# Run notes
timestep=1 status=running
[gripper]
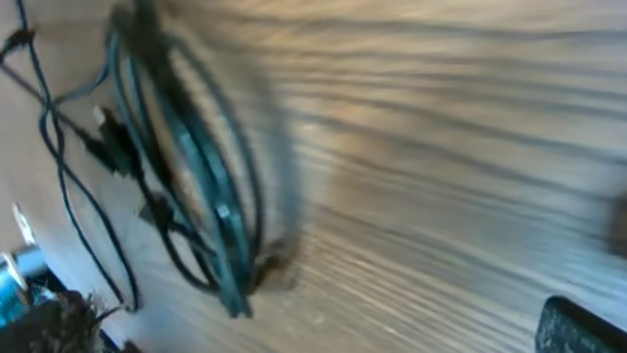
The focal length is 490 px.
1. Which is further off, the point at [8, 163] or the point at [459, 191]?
the point at [8, 163]
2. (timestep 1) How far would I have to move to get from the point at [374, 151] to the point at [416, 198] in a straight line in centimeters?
1.8 cm
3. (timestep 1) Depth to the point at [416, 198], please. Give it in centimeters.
13.6 cm
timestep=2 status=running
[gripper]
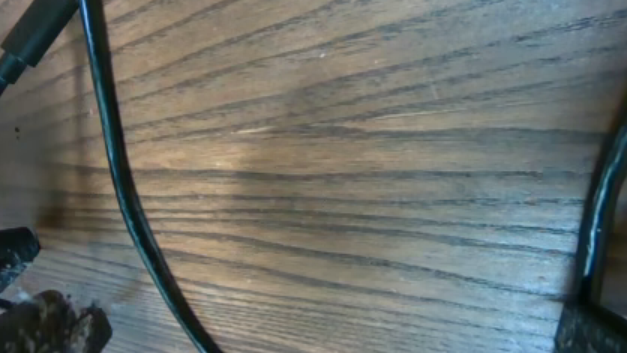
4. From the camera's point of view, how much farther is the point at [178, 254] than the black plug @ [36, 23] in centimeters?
3.6 cm
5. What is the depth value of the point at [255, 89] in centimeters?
12.2 cm
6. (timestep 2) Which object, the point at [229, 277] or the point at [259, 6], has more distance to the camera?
the point at [229, 277]
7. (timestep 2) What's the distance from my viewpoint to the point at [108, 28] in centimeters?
14.0 cm
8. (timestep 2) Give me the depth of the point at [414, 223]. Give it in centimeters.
11.4 cm
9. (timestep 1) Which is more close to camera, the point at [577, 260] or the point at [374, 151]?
the point at [577, 260]
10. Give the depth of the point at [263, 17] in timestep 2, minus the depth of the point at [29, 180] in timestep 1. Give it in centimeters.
-52.7 cm
